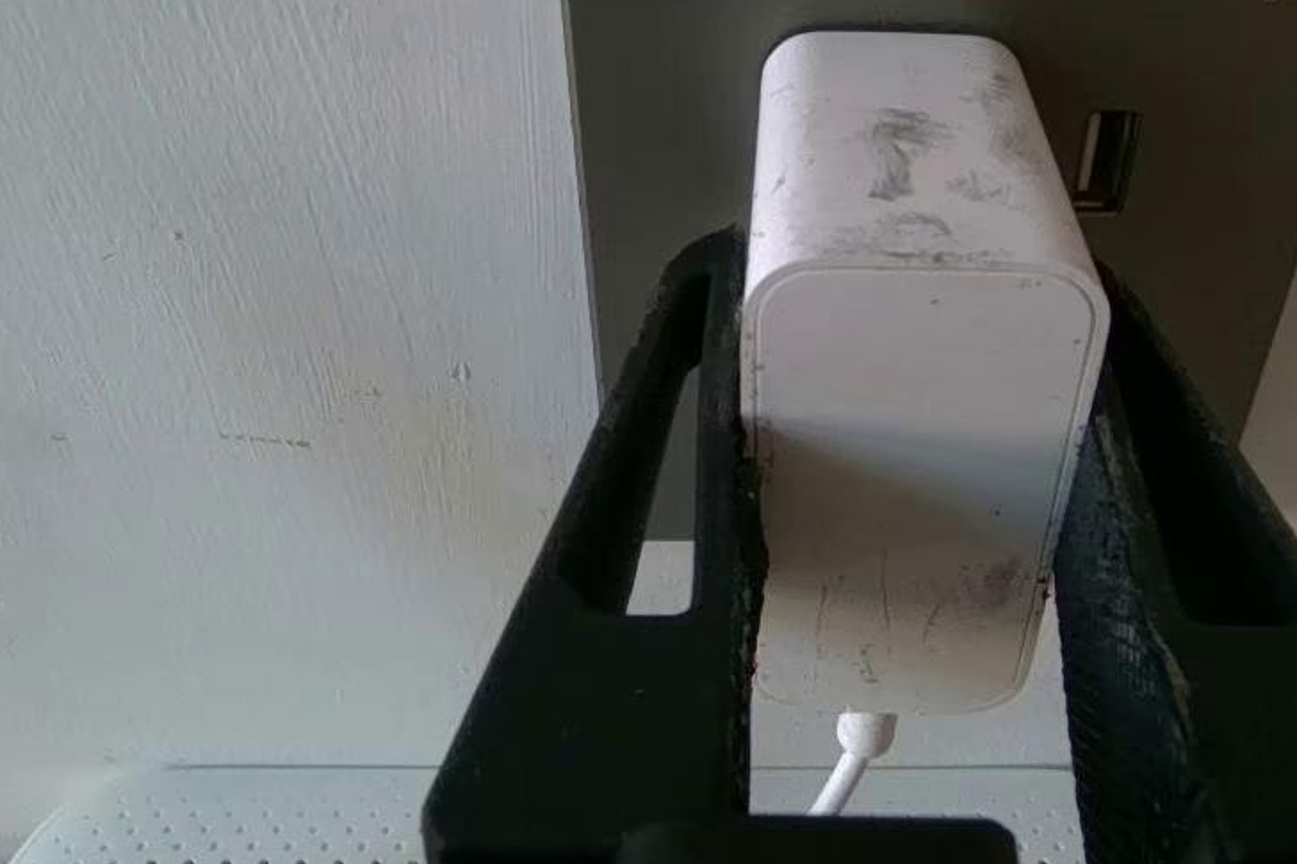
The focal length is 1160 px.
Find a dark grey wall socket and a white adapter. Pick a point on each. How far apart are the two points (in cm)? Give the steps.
Dark grey wall socket: at (1180, 16), depth ~ 12.9 cm
White adapter: at (925, 316), depth ~ 9.5 cm
Offset across the image ~ 4.7 cm
Depth offset = 12.9 - 9.5 = 3.4 cm
Total distance = sqrt(offset across the image**2 + depth offset**2) = sqrt(4.7**2 + 3.4**2) = 5.8 cm
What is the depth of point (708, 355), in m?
0.11
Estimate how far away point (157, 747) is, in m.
0.21
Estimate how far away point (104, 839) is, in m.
0.20
